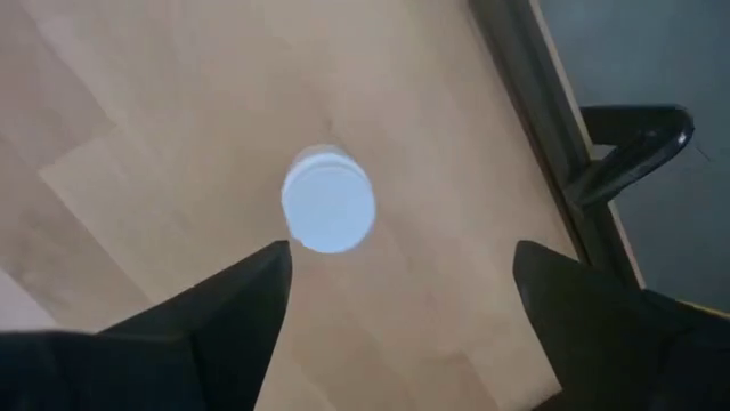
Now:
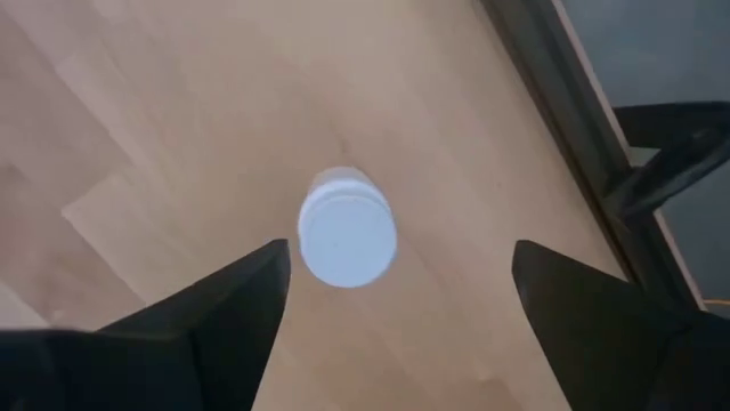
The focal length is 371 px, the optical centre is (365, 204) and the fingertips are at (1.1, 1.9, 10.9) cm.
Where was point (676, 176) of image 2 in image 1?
[629, 170]
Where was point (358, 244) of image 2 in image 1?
[339, 212]
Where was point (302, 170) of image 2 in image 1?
[288, 146]
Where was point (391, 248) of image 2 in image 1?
[369, 218]
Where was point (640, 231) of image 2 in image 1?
[594, 218]
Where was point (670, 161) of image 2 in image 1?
[624, 156]
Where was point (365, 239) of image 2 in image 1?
[346, 207]
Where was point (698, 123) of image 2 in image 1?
[650, 124]
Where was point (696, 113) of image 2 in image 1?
[649, 115]
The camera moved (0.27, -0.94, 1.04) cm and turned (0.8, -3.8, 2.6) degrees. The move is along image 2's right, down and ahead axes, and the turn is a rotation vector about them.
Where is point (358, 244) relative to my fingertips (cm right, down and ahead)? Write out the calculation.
Same point in image 1: (339, 212)
Lens distortion: small
Without the rotation = (339, 212) rotated by (-0.8, 3.8, -2.6) degrees = (364, 218)
Shift in y = 218 - 244 = -26 px
Pixels from centre = 218 - 204 = 14 px
Depth = (focal length * move down - pixels from centre * move ahead) / shift = (371 * (-0.94) - 14 * 1.04) / (-26) = (-348.74 - 14.56) / (-26) = -363.3 / (-26) = 14.0 cm
Right of the camera = (x - centre x) * depth / focal length = (358 - 365) * 14.0 / 371 = -0.3 cm
Down from the camera = (y - centre y) * depth / focal length = (244 - 204) * 14.0 / 371 = 1.5 cm
From the fingertips = (right, down, depth) - fingertips = (-0.3, 1.5, 14.0) - (1.1, 1.9, 10.9) = (-1.4, -0.4, 3.1) cm
Between the fingers? no
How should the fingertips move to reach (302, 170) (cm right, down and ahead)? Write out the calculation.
Same point in image 1: (288, 146)
Lens distortion: small
Without the rotation = (288, 146) rotated by (-0.8, 3.8, -2.6) degrees = (311, 155)
Shift in y = 155 - 170 = -15 px
Pixels from centre = 155 - 204 = -49 px
Depth = (focal length * move down - pixels from centre * move ahead) / shift = (371 * (-0.94) - (-49) * 1.04) / (-15) = (-348.74 - (-50.96)) / (-15) = -297.78 / (-15) = 19.9 cm
Right of the camera = (x - centre x) * depth / focal length = (302 - 365) * 19.9 / 371 = -3.4 cm
Down from the camera = (y - centre y) * depth / focal length = (170 - 204) * 19.9 / 371 = -1.8 cm
From the fingertips = (right, down, depth) - fingertips = (-3.4, -1.8, 19.9) - (1.1, 1.9, 10.9) = (-4.5, -3.7, 9.0) cm
Between the fingers? no
